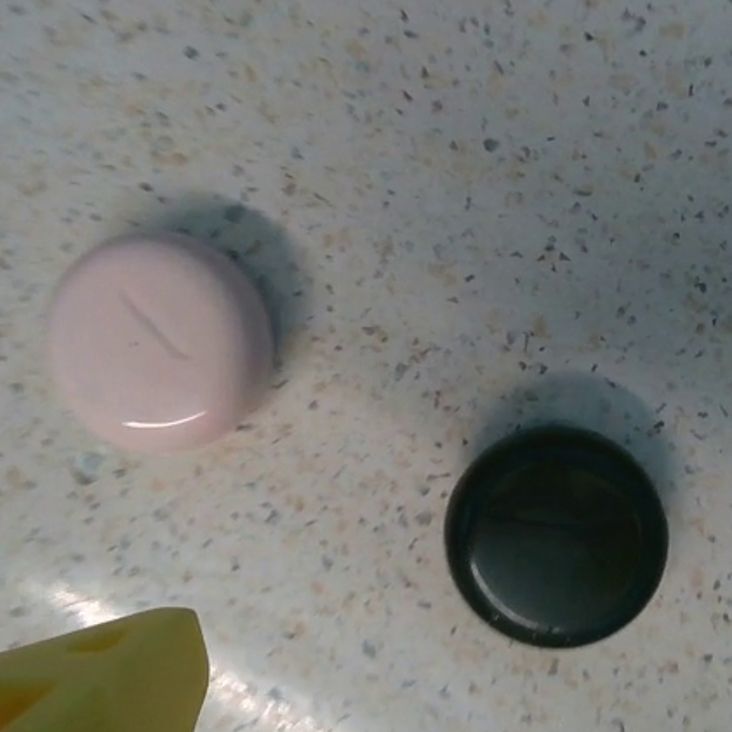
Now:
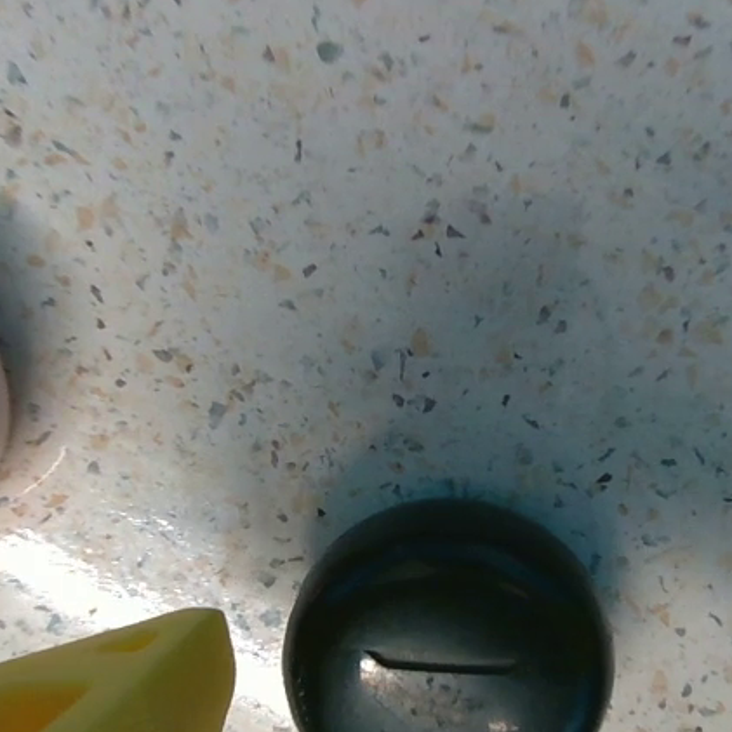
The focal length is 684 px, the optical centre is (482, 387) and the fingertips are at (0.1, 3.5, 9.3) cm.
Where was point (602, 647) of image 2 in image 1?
[661, 524]
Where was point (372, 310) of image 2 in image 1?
[508, 305]
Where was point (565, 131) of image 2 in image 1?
[637, 196]
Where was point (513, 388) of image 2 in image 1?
[599, 360]
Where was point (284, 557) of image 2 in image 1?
[437, 473]
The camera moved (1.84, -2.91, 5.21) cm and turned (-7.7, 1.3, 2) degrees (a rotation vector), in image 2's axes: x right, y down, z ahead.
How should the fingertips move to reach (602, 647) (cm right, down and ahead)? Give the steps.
In image 1: (661, 524)
Lens distortion: small
With the camera's turn undone = (661, 524) rotated by (7.7, -1.3, -2) degrees = (645, 424)
Shift in y = 424 - 647 = -223 px
Pixels from centre = 424 - 387 = 37 px
Depth = (focal length · move down - pixels from centre · move ahead) / shift = (684 · (-2.91) - 37 · 5.21) / (-223) = (-1990.44 - 192.77) / (-223) = -2183.21 / (-223) = 9.8 cm
Right of the camera = (x - centre x) · depth / focal length = (602 - 482) · 9.8 / 684 = 1.7 cm
Down from the camera = (y - centre y) · depth / focal length = (647 - 387) · 9.8 / 684 = 3.7 cm
Offset = (right, down, depth) - fingertips = (1.7, 3.7, 9.8) - (0.1, 3.5, 9.3) = (1.6, 0.2, 0.5) cm
Is that point where the fingertips would close? yes
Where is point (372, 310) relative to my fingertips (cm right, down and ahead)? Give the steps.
In image 1: (508, 305)
Lens distortion: small
With the camera's turn undone = (508, 305) rotated by (7.7, -1.3, -2) degrees = (488, 209)
Shift in x = 488 - 372 = 116 px
Pixels from centre = 488 - 482 = 6 px
Depth = (focal length · move right - pixels from centre · move ahead) / shift = (684 · 1.84 - 6 · 5.21) / 116 = (1258.56 - 31.26) / 116 = 1227.3 / 116 = 10.6 cm
Right of the camera = (x - centre x) · depth / focal length = (372 - 482) · 10.6 / 684 = -1.7 cm
Down from the camera = (y - centre y) · depth / focal length = (310 - 387) · 10.6 / 684 = -1.2 cm
Offset = (right, down, depth) - fingertips = (-1.7, -1.2, 10.6) - (0.1, 3.5, 9.3) = (-1.8, -4.7, 1.3) cm
Is that point where the fingertips would close? no
